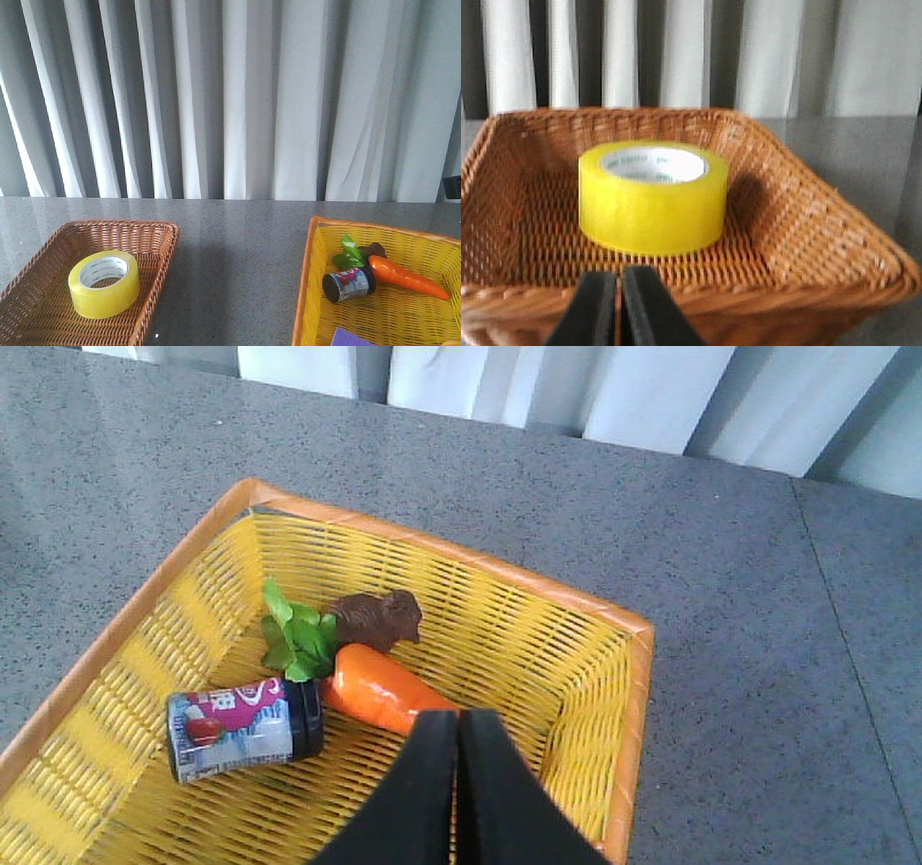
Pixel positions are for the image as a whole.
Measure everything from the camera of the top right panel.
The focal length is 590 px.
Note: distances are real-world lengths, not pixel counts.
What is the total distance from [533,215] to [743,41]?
439 mm

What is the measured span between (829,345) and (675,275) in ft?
0.38

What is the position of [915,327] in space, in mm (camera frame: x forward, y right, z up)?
(378, 133, -92)

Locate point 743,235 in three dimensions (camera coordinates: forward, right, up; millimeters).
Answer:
(459, 39, -48)

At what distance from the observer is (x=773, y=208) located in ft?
1.45

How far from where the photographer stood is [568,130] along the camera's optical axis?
54.9 centimetres

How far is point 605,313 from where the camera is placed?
94 millimetres

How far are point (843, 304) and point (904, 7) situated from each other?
0.63 meters

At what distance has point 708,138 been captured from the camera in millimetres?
575

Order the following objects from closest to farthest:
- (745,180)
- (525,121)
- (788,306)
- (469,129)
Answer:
1. (788,306)
2. (745,180)
3. (525,121)
4. (469,129)

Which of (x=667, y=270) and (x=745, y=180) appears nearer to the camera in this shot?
(x=667, y=270)

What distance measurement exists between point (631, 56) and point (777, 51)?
0.19 meters

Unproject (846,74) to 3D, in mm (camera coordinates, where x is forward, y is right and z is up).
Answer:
(841, 210, 135)

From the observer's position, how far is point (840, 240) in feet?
1.18

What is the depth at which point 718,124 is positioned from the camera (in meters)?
0.57

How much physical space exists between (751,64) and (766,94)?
1.77 inches

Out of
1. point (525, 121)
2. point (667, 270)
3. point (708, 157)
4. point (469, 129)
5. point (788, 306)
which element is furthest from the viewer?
point (469, 129)

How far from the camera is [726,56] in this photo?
81.6 centimetres

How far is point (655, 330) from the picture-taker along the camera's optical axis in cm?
8.7

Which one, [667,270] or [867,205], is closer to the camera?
[667,270]

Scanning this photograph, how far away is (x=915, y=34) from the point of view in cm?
82.0

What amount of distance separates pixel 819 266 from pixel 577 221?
0.628 ft

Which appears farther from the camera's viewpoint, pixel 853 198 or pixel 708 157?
pixel 853 198
